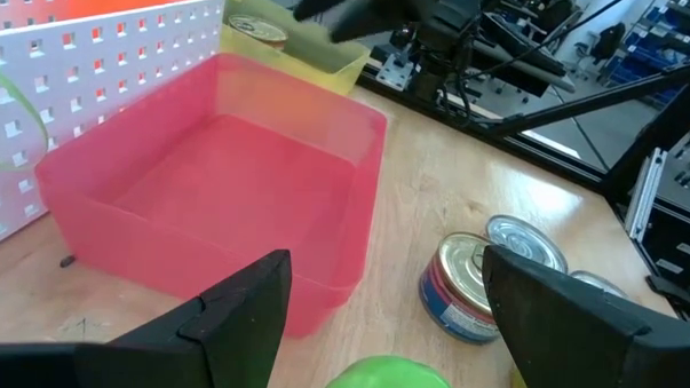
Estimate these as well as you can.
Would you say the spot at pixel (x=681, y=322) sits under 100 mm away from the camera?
Yes
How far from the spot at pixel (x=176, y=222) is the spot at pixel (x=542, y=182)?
526 mm
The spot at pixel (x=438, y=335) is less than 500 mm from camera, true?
Yes
